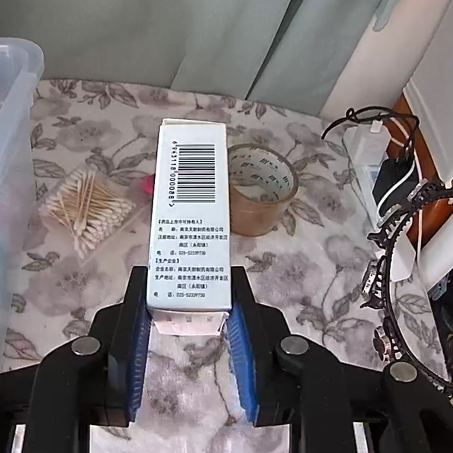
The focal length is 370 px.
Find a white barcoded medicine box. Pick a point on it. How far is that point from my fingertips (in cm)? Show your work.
Where the fingertips would meet: pixel (182, 278), depth: about 13.1 cm
White barcoded medicine box: pixel (190, 267), depth: about 10.4 cm
Forward = object depth - fingertip depth = 10.4 - 13.1 = -2.7 cm
Right of the fingertips: about 0.2 cm
Down from the fingertips: about -1.0 cm
Total distance = sqrt(forward^2 + right^2 + down^2) = sqrt((-2.7)^2 + 0.2^2 + (-1.0)^2) = 2.9 cm
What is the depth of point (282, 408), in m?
0.064
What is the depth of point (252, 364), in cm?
7.4
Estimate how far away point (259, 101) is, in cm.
50.2
